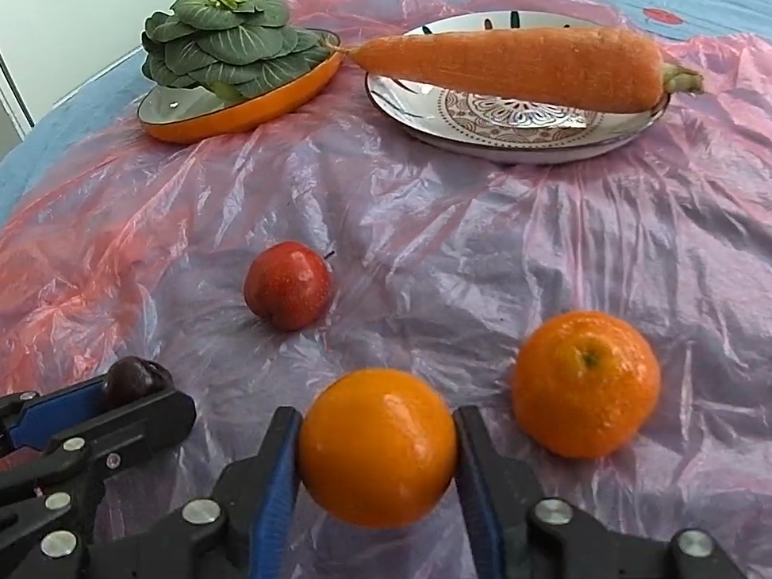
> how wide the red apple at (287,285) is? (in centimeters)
3.5
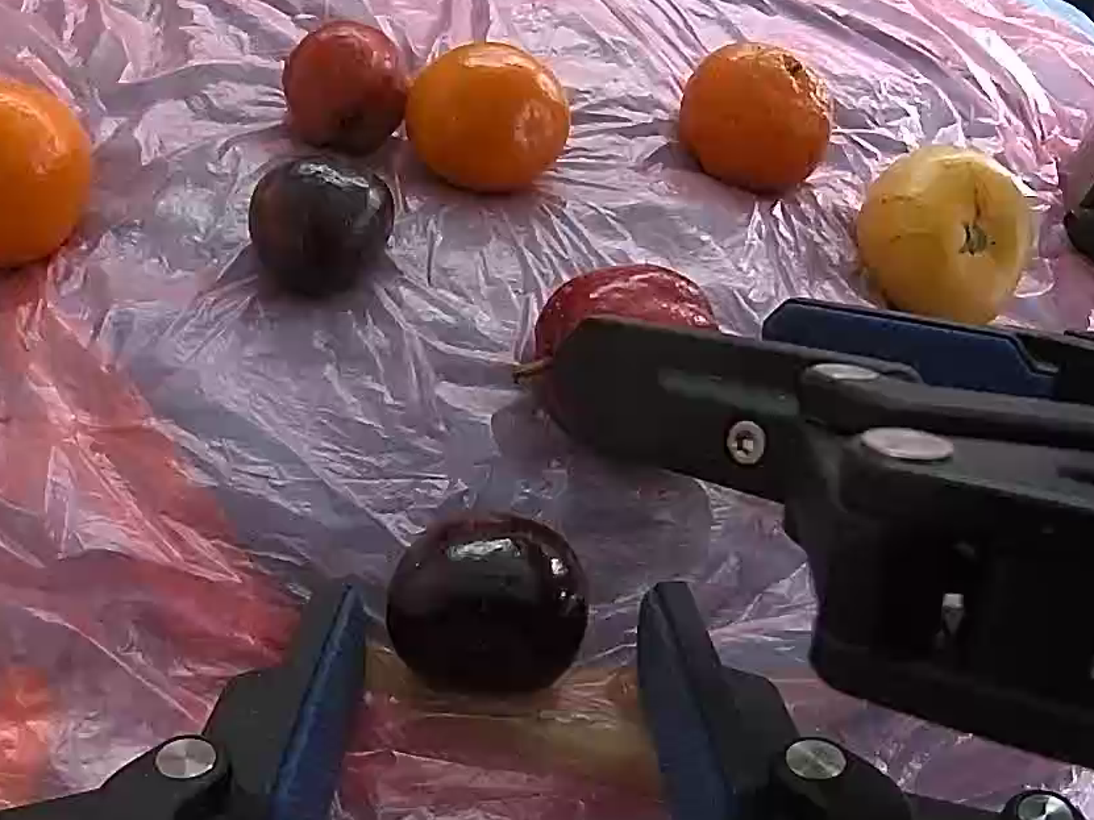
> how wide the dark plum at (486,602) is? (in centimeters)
2.9
